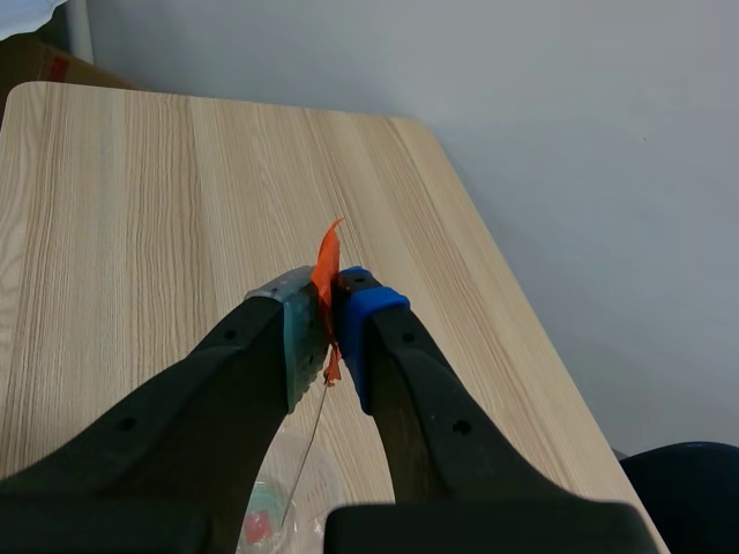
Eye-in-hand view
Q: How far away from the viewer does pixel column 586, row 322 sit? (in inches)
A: 40.5 in
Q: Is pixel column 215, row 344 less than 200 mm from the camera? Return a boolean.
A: true
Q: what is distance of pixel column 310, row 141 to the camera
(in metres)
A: 0.673 m
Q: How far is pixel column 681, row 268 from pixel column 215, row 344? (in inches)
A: 38.7 in
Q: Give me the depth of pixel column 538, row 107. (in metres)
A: 0.733 m
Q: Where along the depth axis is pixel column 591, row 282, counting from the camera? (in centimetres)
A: 94.6 cm
